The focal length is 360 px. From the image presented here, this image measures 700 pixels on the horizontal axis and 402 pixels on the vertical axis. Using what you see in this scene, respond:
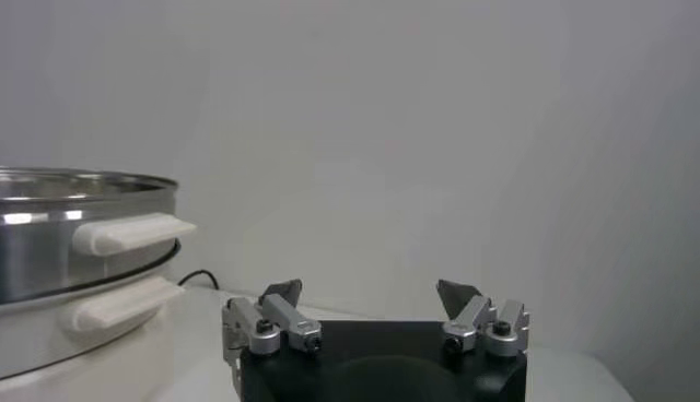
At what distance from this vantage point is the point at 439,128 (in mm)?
547

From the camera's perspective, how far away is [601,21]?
0.48m

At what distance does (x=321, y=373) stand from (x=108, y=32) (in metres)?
0.83

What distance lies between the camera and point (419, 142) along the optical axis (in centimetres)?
55.6

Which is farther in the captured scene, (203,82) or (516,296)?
(203,82)

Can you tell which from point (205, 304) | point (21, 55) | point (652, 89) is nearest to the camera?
point (652, 89)

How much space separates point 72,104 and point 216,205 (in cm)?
39.3

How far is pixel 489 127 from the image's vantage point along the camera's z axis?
52.8 centimetres

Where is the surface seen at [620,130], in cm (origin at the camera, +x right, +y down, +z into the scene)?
(36.6, -9.9, 48.7)

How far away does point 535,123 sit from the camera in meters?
0.51

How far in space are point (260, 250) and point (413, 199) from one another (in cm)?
29.2

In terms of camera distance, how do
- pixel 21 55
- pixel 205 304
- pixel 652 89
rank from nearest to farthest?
pixel 652 89 < pixel 205 304 < pixel 21 55

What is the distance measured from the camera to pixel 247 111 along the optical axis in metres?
0.63

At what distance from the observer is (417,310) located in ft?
1.94

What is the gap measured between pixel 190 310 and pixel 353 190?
1.092 ft

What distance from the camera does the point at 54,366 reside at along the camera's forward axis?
0.27 metres

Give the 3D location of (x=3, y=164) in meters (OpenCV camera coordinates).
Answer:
(-0.781, -0.085, 0.794)

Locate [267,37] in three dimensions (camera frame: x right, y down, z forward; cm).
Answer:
(-14.7, -28.0, 60.5)

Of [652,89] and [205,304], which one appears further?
[205,304]

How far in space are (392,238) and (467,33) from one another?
1.083ft

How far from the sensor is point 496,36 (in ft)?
1.68

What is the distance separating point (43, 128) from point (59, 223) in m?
0.70
